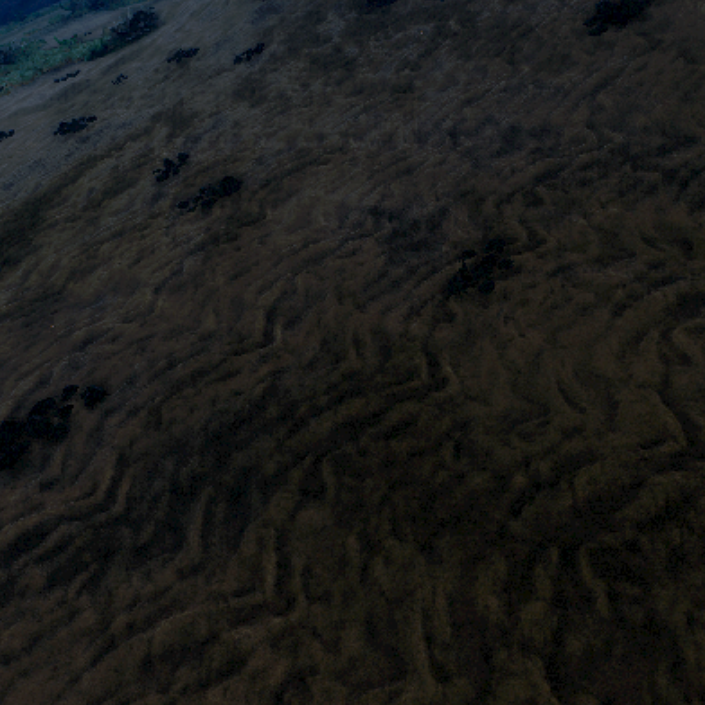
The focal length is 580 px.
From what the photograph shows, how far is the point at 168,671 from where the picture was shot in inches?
98.1

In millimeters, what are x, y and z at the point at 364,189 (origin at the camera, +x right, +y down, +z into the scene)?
(146, -1477, 5462)

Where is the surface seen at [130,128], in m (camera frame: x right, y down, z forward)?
(-3.30, -3.37, 9.65)

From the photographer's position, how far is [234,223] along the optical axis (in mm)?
5777

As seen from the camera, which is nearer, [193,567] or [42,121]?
[193,567]

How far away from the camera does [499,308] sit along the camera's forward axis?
353 cm

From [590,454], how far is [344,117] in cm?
567

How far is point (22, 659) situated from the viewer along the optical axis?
9.10 ft

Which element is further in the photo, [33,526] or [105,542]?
[33,526]

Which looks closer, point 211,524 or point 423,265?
point 211,524

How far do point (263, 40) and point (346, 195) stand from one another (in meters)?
6.77

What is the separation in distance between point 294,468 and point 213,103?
7666 millimetres

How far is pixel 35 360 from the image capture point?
5.01m

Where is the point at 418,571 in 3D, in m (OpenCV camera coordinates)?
(0.29, 0.94, 2.39)

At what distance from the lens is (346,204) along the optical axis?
5.37 metres

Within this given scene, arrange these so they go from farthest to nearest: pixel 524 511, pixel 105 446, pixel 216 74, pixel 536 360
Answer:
pixel 216 74 > pixel 105 446 > pixel 536 360 > pixel 524 511

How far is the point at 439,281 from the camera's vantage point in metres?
3.96

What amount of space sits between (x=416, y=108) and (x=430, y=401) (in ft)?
14.8

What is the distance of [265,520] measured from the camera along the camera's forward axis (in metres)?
2.91

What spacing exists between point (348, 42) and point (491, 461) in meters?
8.42

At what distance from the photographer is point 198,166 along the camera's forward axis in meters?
7.36

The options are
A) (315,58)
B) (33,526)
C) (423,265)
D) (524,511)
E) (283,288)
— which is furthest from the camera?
(315,58)

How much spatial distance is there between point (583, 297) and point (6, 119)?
13760 millimetres
